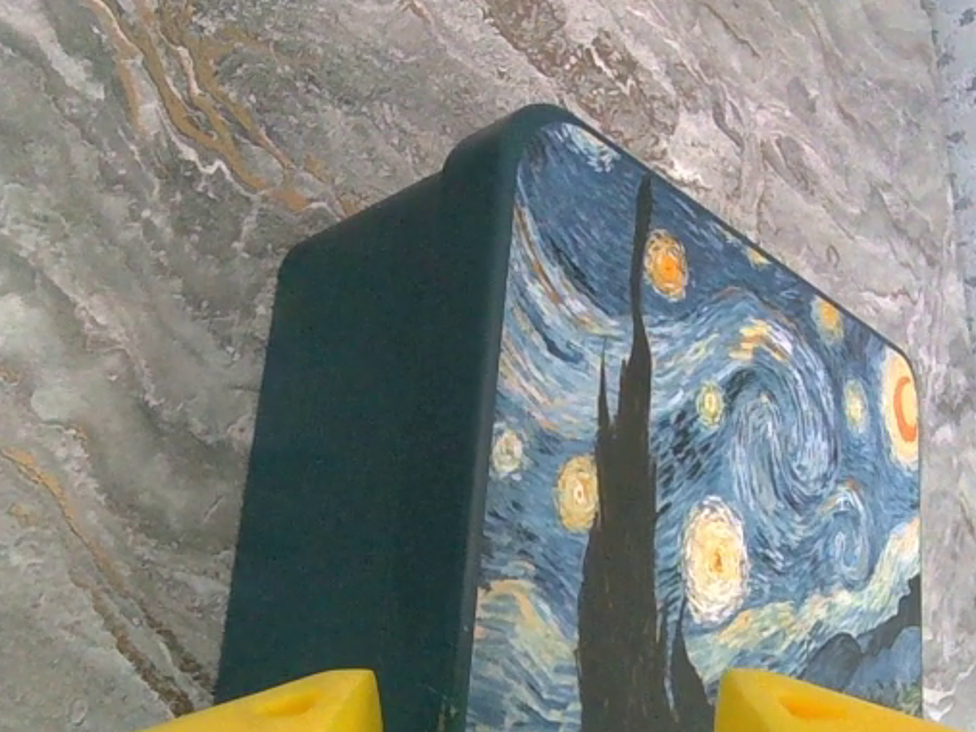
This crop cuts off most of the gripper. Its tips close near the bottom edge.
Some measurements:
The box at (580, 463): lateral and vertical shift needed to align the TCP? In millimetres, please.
Move 5 millimetres right and 17 millimetres up.
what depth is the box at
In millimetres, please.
Approximately 115 millimetres.
